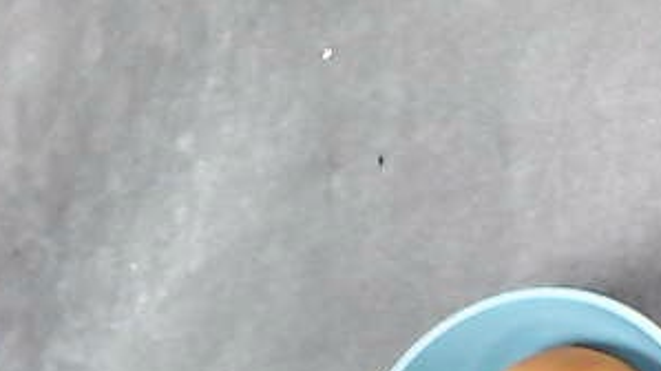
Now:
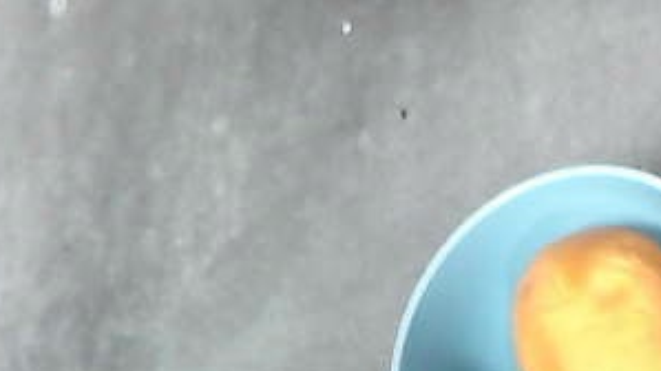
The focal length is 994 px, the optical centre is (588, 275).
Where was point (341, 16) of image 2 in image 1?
[322, 39]
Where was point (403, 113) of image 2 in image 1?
[380, 160]
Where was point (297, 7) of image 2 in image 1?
[275, 22]
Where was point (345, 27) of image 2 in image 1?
[326, 52]
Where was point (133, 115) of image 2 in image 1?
[95, 117]
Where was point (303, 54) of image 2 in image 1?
[278, 76]
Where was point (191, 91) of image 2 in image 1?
[157, 99]
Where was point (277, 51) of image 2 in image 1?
[251, 69]
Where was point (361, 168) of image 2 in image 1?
[330, 215]
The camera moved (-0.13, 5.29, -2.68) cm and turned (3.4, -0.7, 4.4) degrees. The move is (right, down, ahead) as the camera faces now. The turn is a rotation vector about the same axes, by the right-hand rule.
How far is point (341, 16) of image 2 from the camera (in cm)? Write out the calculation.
Match in image 1: (322, 39)
Lens distortion: small
Without the rotation = (322, 39) rotated by (-3.4, 0.7, -4.4) degrees = (323, 121)
Disparity in y = 121 − 16 = 105 px
Pixels from centre = 121 − 275 = -154 px
Depth = (focal length × move down − pixels from centre × move ahead) / disparity = (994 × 5.29 − (-154) × (-2.68)) / 105 = (5258.26 − 412.72) / 105 = 4845.54 / 105 = 46.1 cm
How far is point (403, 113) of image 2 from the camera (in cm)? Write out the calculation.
Match in image 1: (380, 160)
Lens distortion: small
Without the rotation = (380, 160) rotated by (-3.4, 0.7, -4.4) degrees = (388, 235)
Disparity in y = 235 − 113 = 122 px
Pixels from centre = 235 − 275 = -40 px
Depth = (focal length × move down − pixels from centre × move ahead) / disparity = (994 × 5.29 − (-40) × (-2.68)) / 122 = (5258.26 − 107.2) / 122 = 5151.06 / 122 = 42.2 cm
